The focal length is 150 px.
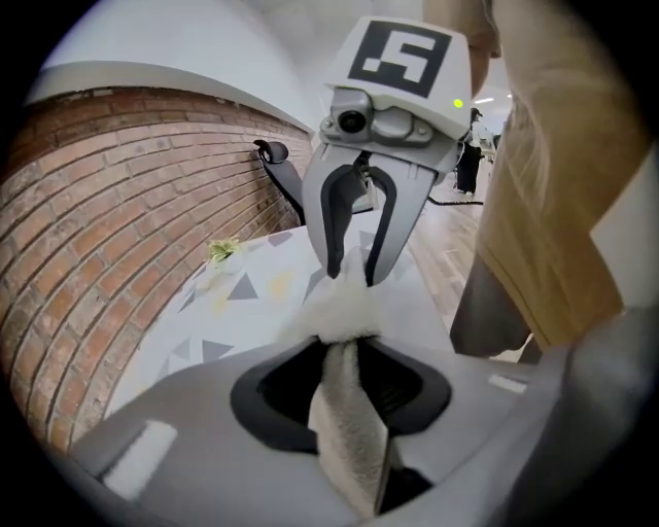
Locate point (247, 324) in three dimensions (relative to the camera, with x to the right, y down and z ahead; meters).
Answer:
(-0.121, 0.092, 0.198)

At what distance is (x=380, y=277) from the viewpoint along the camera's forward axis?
0.114m

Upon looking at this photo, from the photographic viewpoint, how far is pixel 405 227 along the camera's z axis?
100mm

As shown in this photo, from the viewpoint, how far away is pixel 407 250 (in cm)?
23.4

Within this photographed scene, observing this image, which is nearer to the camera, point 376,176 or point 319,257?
point 376,176

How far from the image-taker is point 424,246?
133.6 centimetres

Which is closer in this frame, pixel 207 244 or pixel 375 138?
pixel 375 138

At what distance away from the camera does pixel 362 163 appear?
108mm

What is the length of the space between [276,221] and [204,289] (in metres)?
0.741

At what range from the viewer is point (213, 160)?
50.0 cm

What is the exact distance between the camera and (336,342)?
0.107 m

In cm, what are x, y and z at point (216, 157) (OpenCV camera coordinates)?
(-51.2, -46.1, 51.5)

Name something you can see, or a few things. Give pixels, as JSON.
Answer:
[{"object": "towel", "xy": [343, 317]}]

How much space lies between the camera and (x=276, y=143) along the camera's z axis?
0.793 meters

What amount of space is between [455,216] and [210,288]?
7.604ft

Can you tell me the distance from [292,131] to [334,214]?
2.029 m

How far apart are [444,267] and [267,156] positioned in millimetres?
1507
